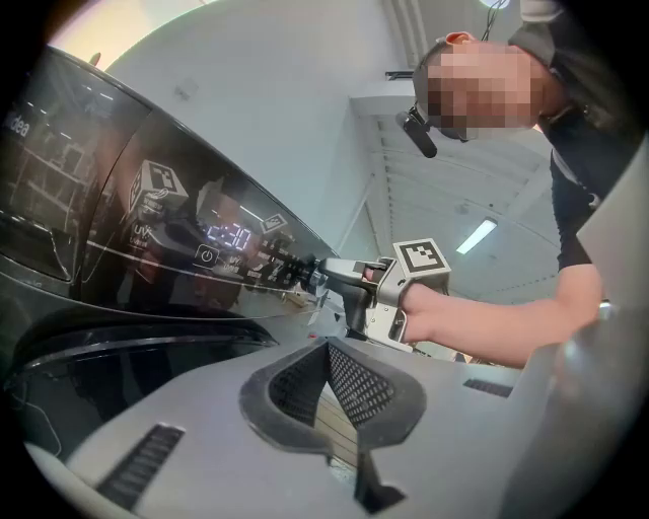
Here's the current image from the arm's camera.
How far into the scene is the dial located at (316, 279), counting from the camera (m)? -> 0.250 m
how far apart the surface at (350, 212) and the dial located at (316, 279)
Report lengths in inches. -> 77.3 in
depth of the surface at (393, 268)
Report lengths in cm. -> 19.8 cm
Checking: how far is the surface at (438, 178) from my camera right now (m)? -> 1.746 m
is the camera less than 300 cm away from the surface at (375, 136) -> Yes
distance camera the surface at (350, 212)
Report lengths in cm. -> 203.9 cm
